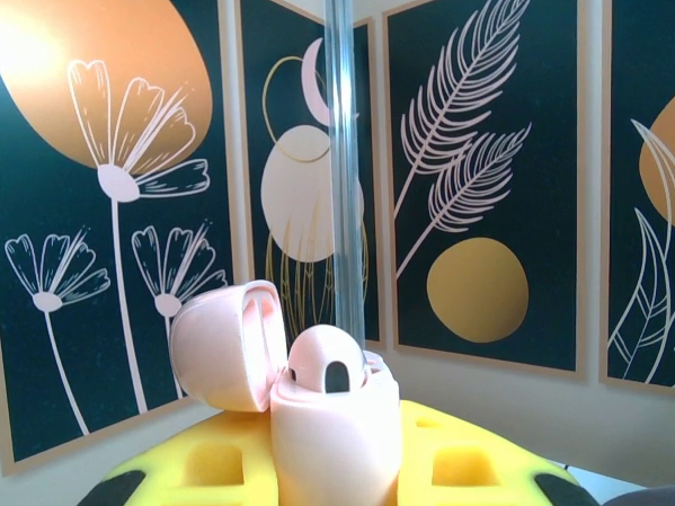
Ranking the pink charging case seen at (336,440) and the surface at (633,229) by distance from the camera, which comes out farther? Answer: the surface at (633,229)
Ranking the surface at (87,384) and the surface at (596,398) by distance from the camera, which comes out farther? Answer: the surface at (596,398)
Ranking the surface at (648,230) and the surface at (477,358) by distance from the camera, which comes out farther? Answer: the surface at (477,358)
What distance separates the surface at (665,163) from the camera? Roughly is fine. Answer: The camera is 59cm from the surface at (665,163).
how far is the pink charging case seen at (336,440) from the surface at (477,358) in real life
Roughly is fine. Answer: Just about 76cm.
What's the 3D distance the surface at (596,398) to the surface at (667,24)? Roughly is fine. Answer: Estimated: 52cm.
What is the depth value of the surface at (667,24)? Roughly is fine. Answer: 57cm, roughly.
